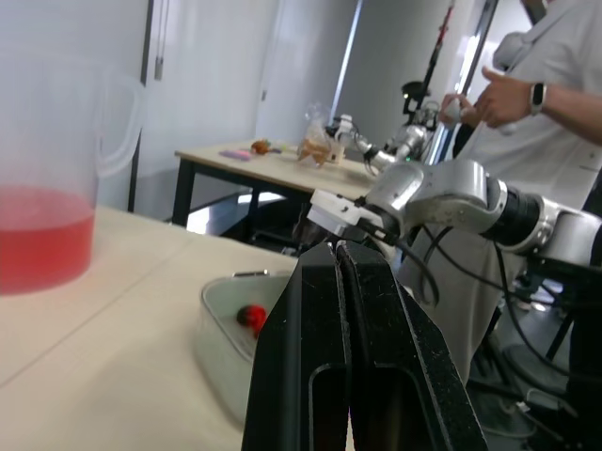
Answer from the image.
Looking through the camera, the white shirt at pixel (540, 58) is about 86 centimeters away.
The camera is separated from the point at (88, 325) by 39 centimeters.
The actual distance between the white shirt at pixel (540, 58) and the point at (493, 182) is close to 73 centimeters.
